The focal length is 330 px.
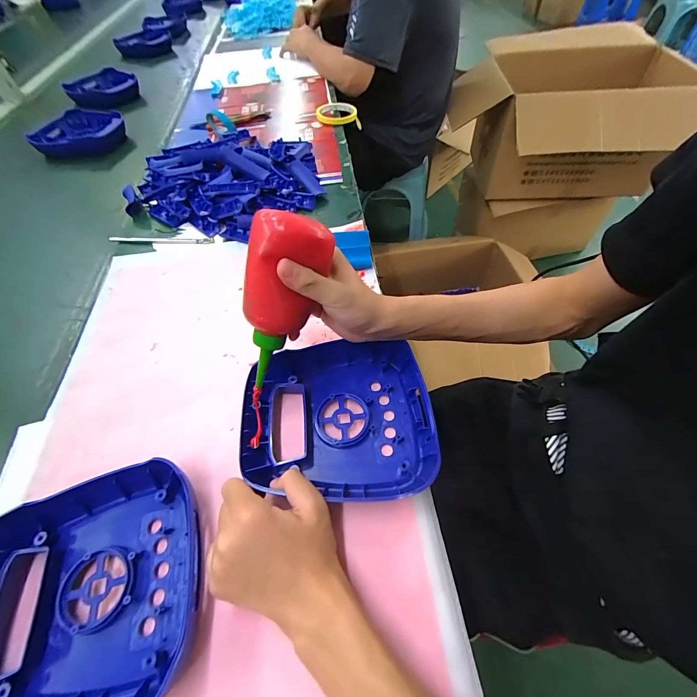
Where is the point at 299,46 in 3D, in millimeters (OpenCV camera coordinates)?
(-144, -883, 973)

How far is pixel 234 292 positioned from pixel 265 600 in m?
0.364

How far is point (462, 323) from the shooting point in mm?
348

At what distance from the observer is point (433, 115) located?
42.27 inches

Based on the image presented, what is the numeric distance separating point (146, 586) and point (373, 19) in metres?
1.147

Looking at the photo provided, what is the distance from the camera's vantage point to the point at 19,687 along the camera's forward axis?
24.4 centimetres

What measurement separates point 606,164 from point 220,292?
1303 millimetres

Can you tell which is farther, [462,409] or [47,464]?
[462,409]

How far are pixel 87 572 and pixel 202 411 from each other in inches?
6.31

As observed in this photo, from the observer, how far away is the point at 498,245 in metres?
1.164

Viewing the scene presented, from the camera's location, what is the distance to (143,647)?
252 millimetres

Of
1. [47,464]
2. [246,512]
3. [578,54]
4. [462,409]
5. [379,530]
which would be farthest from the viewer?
[578,54]

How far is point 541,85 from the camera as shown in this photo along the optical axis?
1.215m

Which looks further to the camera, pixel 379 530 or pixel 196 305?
pixel 196 305

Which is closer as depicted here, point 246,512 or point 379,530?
point 246,512

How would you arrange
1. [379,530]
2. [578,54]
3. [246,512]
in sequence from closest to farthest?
1. [246,512]
2. [379,530]
3. [578,54]

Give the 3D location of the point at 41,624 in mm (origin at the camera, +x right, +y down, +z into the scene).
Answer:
(-245, 220, 265)

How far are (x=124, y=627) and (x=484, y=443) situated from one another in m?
0.402

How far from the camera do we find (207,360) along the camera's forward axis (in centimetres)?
40.9

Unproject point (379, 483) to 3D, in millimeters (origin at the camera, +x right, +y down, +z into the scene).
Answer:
(29, 125, 308)

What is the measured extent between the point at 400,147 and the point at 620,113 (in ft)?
1.967

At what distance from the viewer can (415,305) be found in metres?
0.332

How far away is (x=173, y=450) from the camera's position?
347 millimetres
